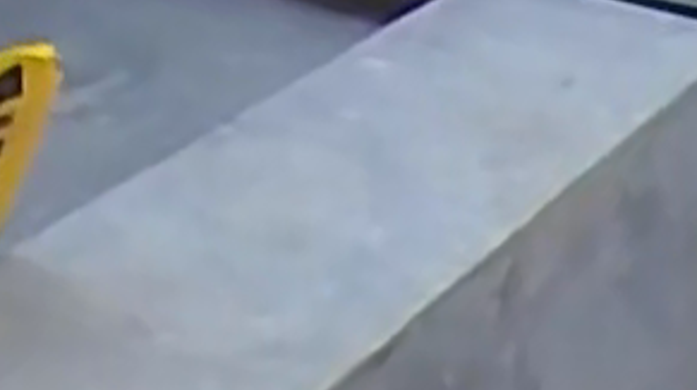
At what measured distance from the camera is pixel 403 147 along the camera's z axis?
29.25 inches

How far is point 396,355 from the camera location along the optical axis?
609 millimetres

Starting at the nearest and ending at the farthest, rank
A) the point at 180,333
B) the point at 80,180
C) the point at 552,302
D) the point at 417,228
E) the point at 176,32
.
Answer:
the point at 180,333
the point at 417,228
the point at 552,302
the point at 80,180
the point at 176,32

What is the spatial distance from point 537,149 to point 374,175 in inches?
3.19

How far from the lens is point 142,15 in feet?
3.56

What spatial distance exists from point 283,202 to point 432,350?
104 millimetres

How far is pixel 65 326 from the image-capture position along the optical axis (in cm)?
60.4

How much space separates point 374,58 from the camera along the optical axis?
2.726 feet

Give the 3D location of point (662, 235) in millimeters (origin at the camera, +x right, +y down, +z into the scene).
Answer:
(175, 23, 881)

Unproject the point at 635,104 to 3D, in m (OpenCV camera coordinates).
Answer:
(0.149, -0.047, 0.819)

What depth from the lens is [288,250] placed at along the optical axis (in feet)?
2.17

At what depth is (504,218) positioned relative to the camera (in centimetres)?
68.2

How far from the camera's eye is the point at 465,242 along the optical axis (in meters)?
0.66

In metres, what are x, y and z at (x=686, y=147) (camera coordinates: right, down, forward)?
(0.187, -0.026, 0.878)

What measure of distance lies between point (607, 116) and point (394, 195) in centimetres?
15.0

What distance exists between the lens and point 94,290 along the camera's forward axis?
2.073 feet

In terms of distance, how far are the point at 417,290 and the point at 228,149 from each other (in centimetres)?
14.4

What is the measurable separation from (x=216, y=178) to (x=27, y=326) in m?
0.14

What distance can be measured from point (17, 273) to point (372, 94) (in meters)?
0.23

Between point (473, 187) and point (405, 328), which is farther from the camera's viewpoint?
point (473, 187)

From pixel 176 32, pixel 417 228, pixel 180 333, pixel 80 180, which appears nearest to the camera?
pixel 180 333

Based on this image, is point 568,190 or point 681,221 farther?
point 681,221

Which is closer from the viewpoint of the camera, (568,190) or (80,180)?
(568,190)
